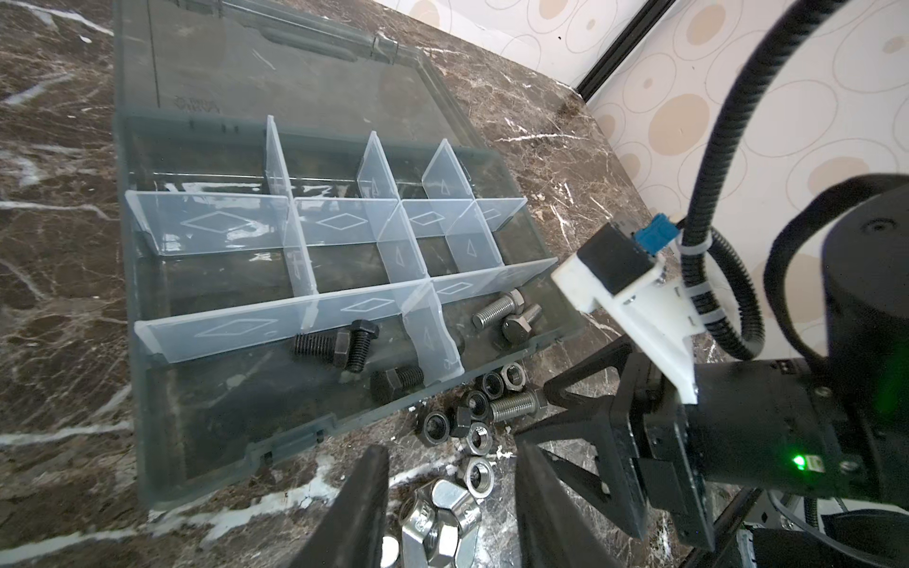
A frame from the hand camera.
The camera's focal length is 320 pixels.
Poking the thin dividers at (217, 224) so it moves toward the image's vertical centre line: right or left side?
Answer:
left
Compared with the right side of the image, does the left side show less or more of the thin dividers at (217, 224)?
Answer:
more
